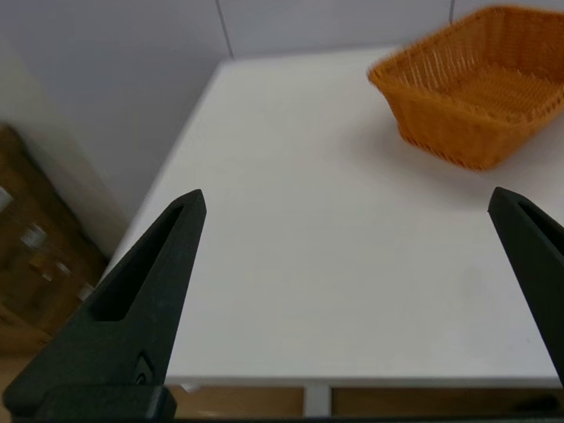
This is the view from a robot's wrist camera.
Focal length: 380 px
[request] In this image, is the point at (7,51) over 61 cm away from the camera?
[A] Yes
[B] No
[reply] [A]
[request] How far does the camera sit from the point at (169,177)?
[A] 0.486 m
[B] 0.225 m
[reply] [A]
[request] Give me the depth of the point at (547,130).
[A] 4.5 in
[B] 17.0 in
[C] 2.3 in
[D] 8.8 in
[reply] [B]
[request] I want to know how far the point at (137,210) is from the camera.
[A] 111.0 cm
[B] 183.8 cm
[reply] [A]
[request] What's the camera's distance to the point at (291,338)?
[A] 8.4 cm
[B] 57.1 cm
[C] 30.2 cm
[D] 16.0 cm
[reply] [C]
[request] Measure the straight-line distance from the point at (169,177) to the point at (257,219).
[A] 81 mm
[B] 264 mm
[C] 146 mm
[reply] [C]
